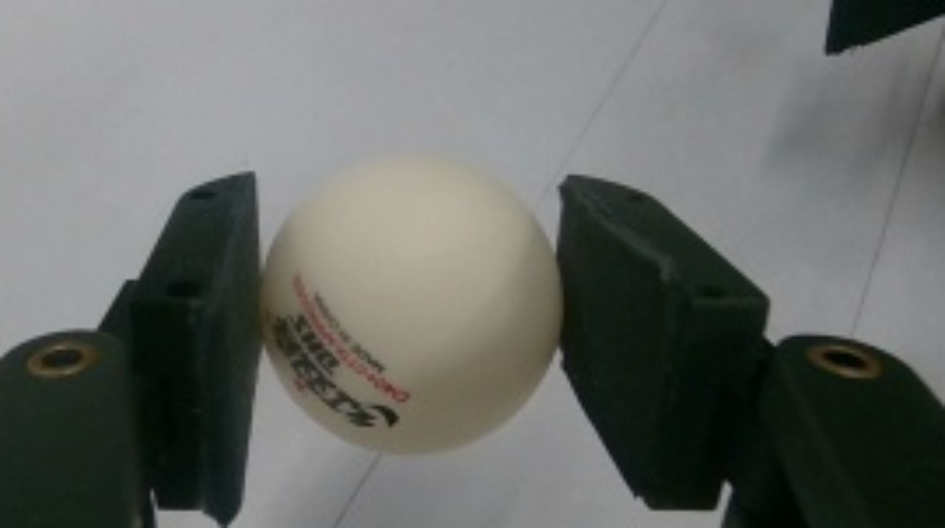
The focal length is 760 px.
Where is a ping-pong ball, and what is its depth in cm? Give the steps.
Location: (407, 274)
Endpoints: (413, 159), (413, 452)
Span in the image = 452 − 159 = 293 px
Physical span ≈ 3.6 cm
Distance from the camera = focal length × physical span ÷ span in the image = 760 × 3.6 ÷ 293 = 9.3 cm
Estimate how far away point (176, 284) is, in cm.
8.5
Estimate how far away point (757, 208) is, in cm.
22.6
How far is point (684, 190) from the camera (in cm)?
22.4
